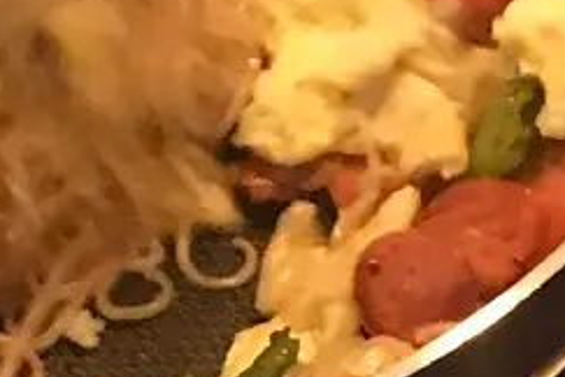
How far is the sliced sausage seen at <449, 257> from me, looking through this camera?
The depth is 70.8cm.
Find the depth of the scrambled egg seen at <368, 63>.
Depth: 74.3cm.
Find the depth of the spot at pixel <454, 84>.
Roughly 75.0cm.
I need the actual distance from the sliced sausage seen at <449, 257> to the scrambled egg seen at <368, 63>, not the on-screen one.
It's about 5.4cm.
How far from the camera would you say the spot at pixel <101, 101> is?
Roughly 76.0cm from the viewpoint.
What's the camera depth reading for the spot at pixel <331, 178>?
It's roughly 75.4cm from the lens.
